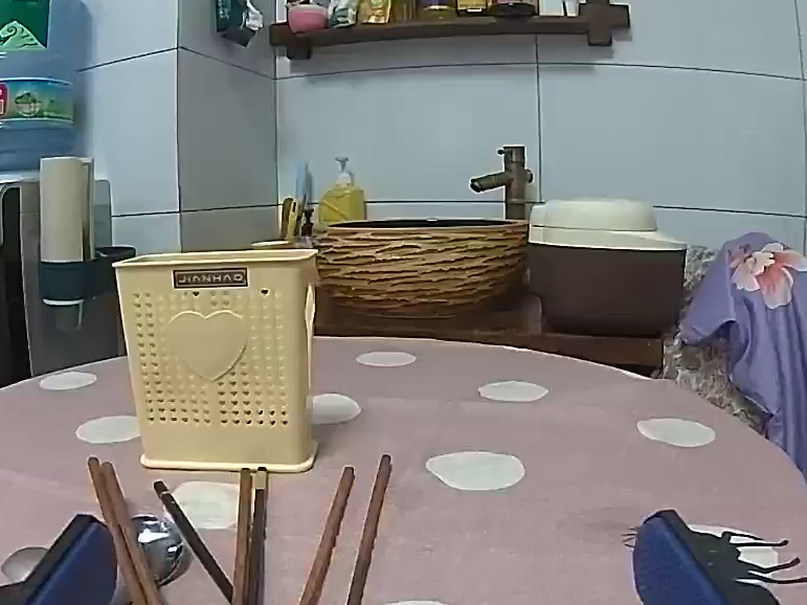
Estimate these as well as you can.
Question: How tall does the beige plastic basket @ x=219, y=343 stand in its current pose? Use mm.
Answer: 147

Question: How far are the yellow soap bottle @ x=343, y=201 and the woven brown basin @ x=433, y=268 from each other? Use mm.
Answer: 447

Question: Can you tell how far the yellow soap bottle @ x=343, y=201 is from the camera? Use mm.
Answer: 1331

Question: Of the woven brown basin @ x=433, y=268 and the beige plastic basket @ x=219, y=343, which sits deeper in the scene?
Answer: woven brown basin

